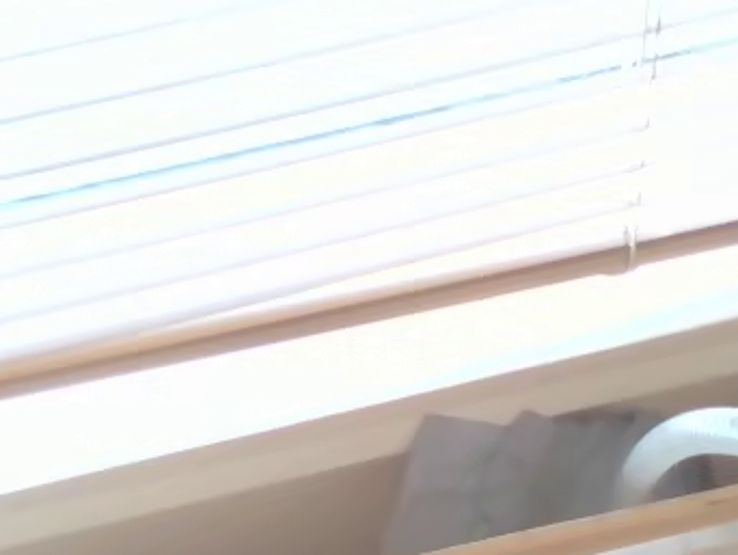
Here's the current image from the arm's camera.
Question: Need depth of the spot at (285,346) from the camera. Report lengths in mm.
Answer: 437 millimetres

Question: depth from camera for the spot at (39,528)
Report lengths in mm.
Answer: 466 millimetres

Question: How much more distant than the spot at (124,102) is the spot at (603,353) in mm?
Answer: 95 millimetres

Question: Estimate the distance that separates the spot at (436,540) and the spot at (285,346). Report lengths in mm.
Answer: 106 millimetres

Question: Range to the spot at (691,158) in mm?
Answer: 409 millimetres

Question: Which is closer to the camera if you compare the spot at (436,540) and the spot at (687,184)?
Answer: The spot at (687,184)

